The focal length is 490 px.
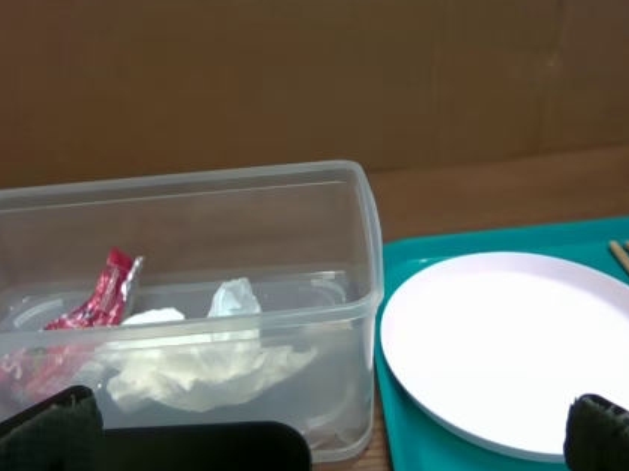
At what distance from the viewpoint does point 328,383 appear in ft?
0.803

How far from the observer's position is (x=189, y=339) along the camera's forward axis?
0.749 feet

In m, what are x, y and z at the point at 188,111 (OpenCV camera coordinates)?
(-0.149, -0.146, 0.585)

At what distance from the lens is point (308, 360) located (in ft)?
0.777

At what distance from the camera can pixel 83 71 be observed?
563 millimetres

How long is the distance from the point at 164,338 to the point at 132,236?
200 mm

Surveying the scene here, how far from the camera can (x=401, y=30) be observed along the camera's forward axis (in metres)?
0.541

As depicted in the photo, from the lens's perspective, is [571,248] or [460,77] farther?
[460,77]

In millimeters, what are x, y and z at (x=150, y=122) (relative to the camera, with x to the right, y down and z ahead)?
(-195, -135, 592)

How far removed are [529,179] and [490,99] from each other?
10.9 centimetres

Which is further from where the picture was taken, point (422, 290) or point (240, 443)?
point (422, 290)

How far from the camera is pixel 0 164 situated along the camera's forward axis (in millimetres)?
624

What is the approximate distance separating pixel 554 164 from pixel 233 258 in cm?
41.6

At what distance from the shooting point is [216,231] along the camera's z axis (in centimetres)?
40.4

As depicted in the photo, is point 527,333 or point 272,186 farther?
point 272,186

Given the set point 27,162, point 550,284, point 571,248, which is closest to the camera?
point 550,284

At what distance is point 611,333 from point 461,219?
7.87 inches

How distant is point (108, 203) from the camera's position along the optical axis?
390 mm

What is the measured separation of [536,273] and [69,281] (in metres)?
0.389

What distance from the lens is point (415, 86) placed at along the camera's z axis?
571 millimetres

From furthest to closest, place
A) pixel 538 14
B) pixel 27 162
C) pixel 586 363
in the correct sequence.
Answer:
1. pixel 27 162
2. pixel 538 14
3. pixel 586 363

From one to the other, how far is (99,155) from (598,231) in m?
0.561

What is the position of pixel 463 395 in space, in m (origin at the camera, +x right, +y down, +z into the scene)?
(0.091, 0.098, 0.293)
